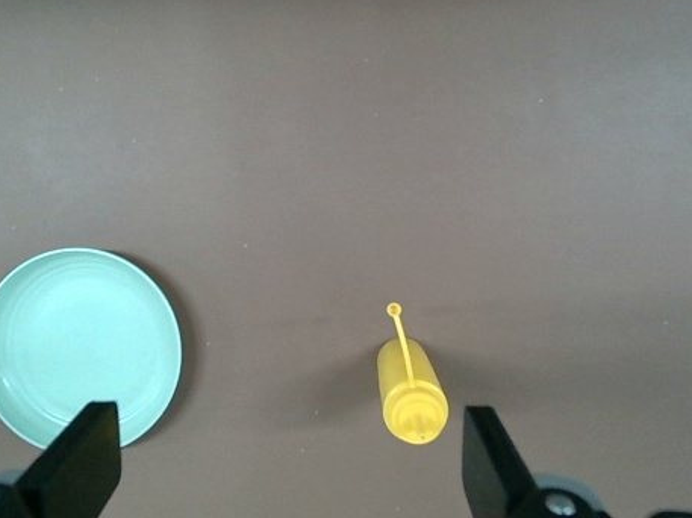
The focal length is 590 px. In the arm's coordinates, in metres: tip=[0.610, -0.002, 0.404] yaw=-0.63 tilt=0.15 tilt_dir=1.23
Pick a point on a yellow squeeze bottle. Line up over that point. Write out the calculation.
Yellow squeeze bottle: at (414, 400)
Going straight down, the gripper lands at: (339, 278)
Error right in the picture ≈ 0.056 m
Error up in the picture ≈ -0.074 m
Picture right, in the arm's axes = (cos(yaw), sin(yaw)) = (cos(-0.63), sin(-0.63)) = (0.808, -0.589)
Picture up, in the arm's axes = (-sin(yaw), cos(yaw)) = (0.589, 0.808)
Move = error right × picture right + error up × picture up = 0.056 × (0.808, -0.589) + (-0.074) × (0.589, 0.808) = (0.002, -0.093) m
New position = tip + move = (0.610, -0.002) + (0.002, -0.093) = (0.612, -0.095) m
Length of the move = √(0.002² + (-0.093)²) = 0.093 m
Lined up already (within 0.02 m)? 0.093 ≥ 0.02, so no
